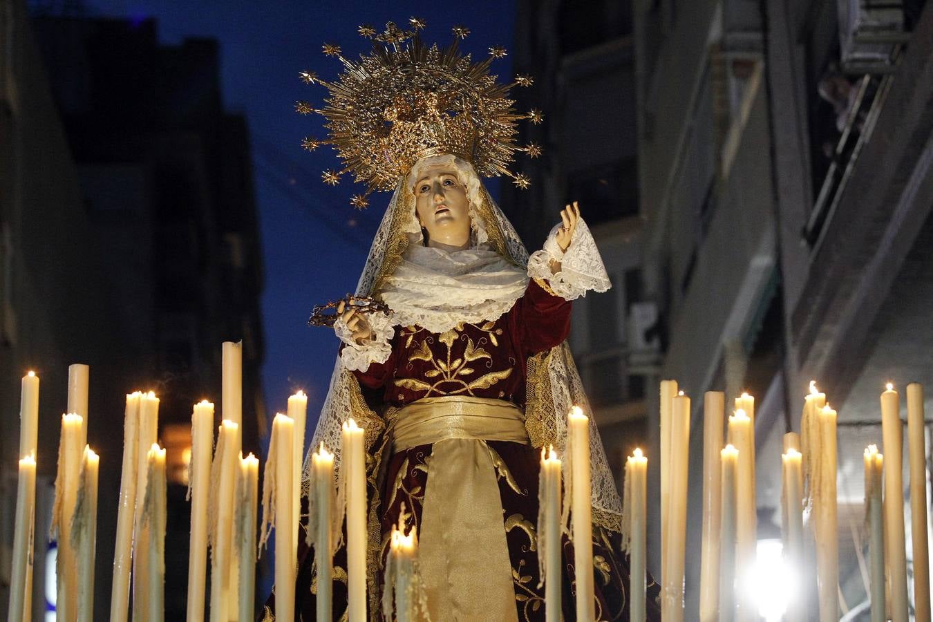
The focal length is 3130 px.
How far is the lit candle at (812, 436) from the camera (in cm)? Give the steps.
Opposite edges: (816, 383), (805, 505)
Real span ≈ 24.1 cm
Span in pixels = sqrt((816 - 805)^2 + (505 - 383)^2) = 122 px
Distance = focal length * real span / span in pixels = 3130 * 24.1 / 122 = 618.3 cm
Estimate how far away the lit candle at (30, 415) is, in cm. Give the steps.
Opposite edges: (30, 370), (28, 457)
Real span ≈ 17.4 cm
Span in pixels = sqrt((30 - 28)^2 + (457 - 370)^2) = 87 px
Distance = focal length * real span / span in pixels = 3130 * 17.4 / 87 = 626.0 cm
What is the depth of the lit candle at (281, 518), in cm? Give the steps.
Opposite edges: (280, 414), (285, 621)
Real span ≈ 38.7 cm
Span in pixels = sqrt((285 - 280)^2 + (621 - 414)^2) = 207 px
Distance = focal length * real span / span in pixels = 3130 * 38.7 / 207 = 585.2 cm
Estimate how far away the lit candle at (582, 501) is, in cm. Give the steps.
Opposite edges: (577, 406), (585, 621)
Real span ≈ 39.5 cm
Span in pixels = sqrt((585 - 577)^2 + (621 - 406)^2) = 215 px
Distance = focal length * real span / span in pixels = 3130 * 39.5 / 215 = 575.0 cm
